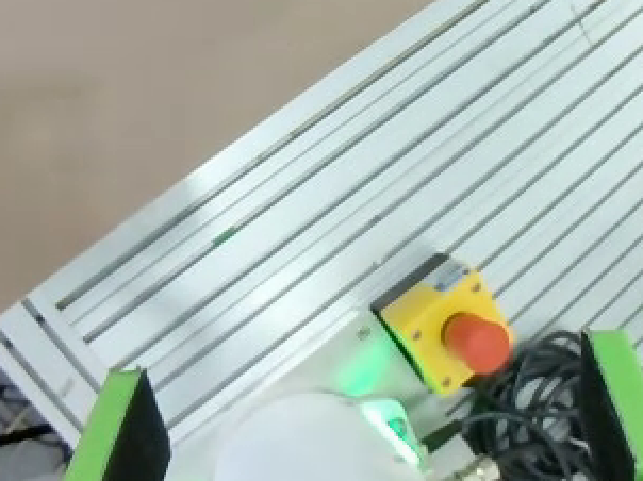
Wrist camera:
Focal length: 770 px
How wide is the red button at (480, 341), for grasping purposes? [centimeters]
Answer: 3.6 cm
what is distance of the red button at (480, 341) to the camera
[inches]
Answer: Around 20.5 in.
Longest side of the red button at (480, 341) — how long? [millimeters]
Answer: Roughly 50 mm.
